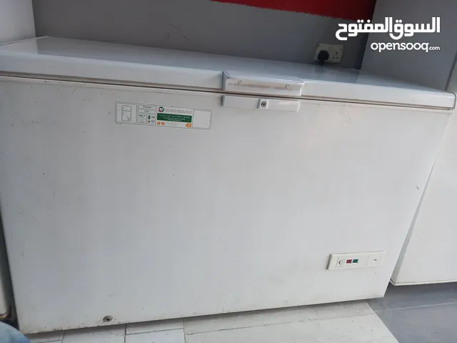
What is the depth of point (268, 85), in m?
0.881
